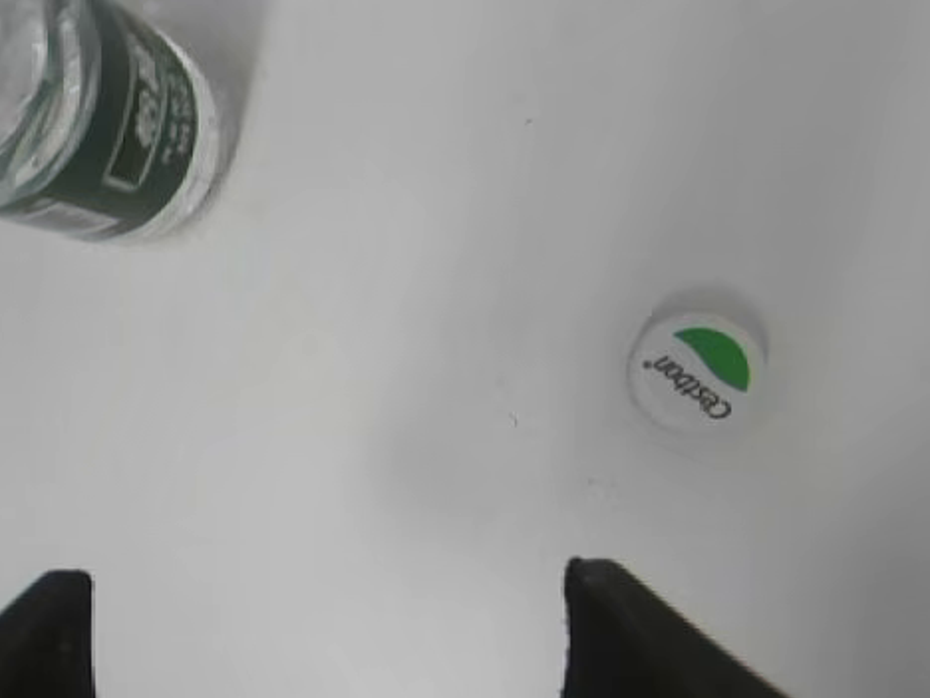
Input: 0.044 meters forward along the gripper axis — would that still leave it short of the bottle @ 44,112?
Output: Yes
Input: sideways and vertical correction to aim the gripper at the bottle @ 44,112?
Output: Left 0.052 meters / up 0.053 meters
